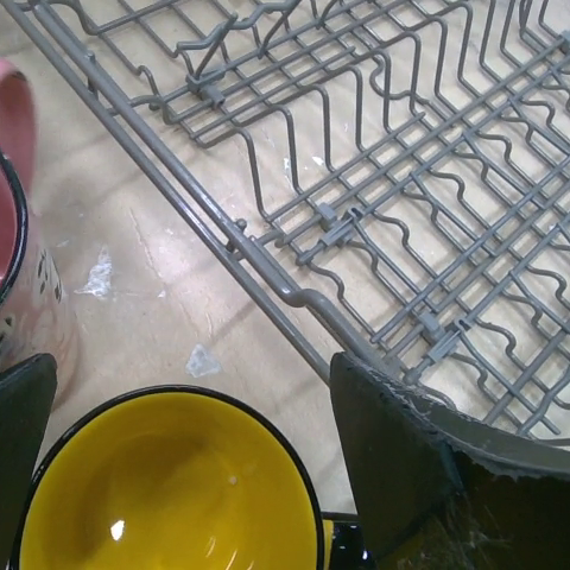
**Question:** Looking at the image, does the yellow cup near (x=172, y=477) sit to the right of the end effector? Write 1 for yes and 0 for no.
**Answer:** 0

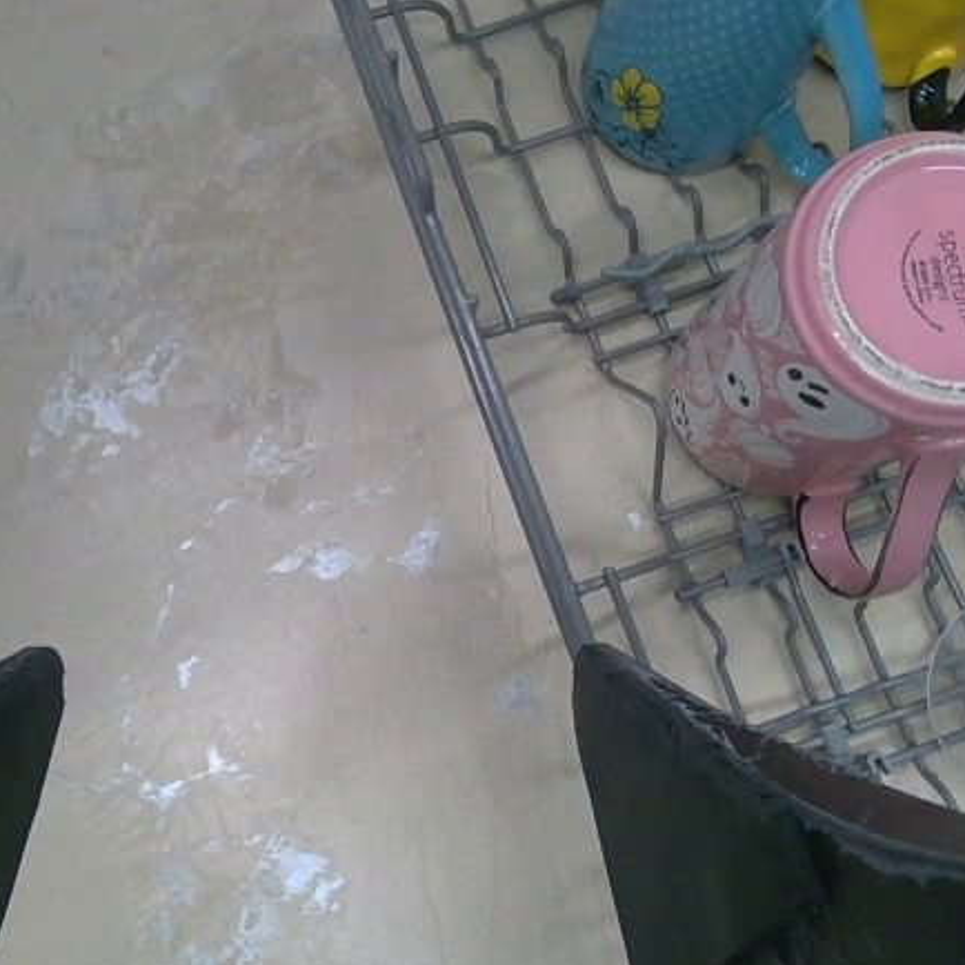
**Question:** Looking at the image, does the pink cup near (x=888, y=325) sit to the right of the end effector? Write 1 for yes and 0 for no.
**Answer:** 1

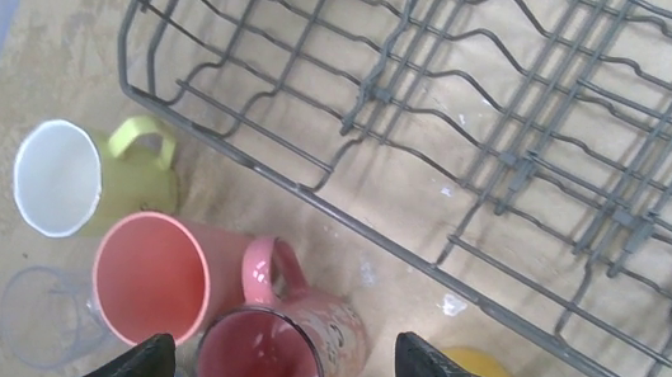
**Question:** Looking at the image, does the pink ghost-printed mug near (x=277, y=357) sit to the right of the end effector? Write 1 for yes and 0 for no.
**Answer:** 0

